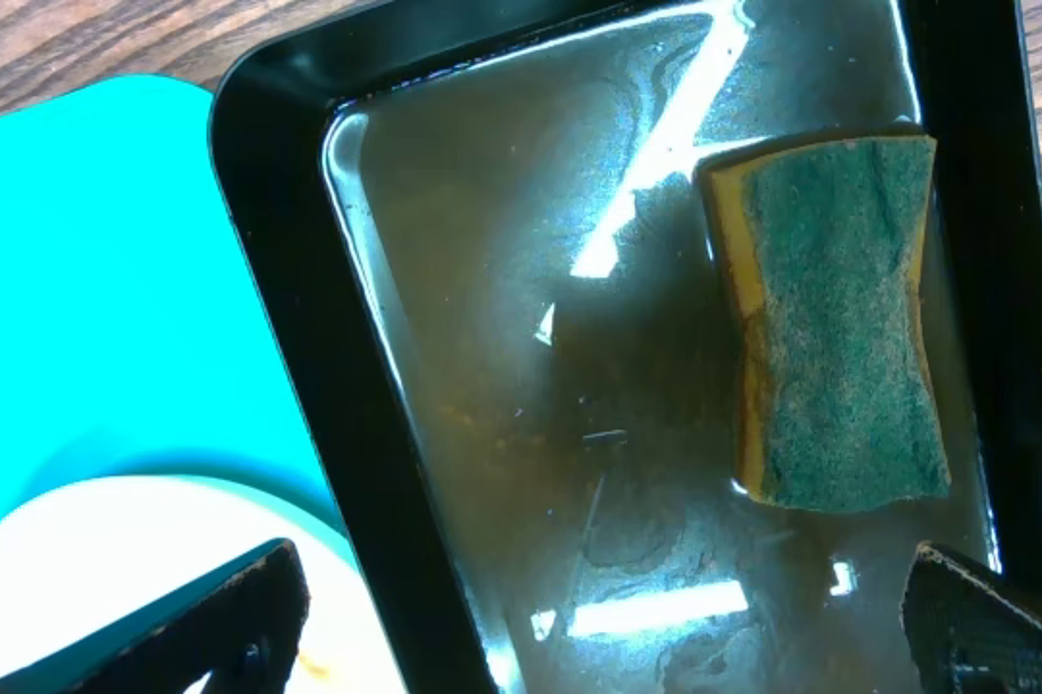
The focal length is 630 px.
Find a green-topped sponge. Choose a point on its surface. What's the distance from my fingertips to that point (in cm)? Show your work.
Where the fingertips would meet: at (600, 574), depth: about 9.5 cm
Green-topped sponge: at (815, 205), depth: about 15.1 cm
Ahead = object depth - fingertip depth = 15.1 - 9.5 = 5.6 cm
Right of the fingertips: about 5.2 cm
Down from the fingertips: about -6.8 cm
Straight-line distance = sqrt(ahead^2 + right^2 + down^2) = sqrt(5.6^2 + 5.2^2 + (-6.8)^2) = 10.2 cm
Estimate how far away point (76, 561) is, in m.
0.230
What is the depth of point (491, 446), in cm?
20.4
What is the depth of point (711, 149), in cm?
17.9
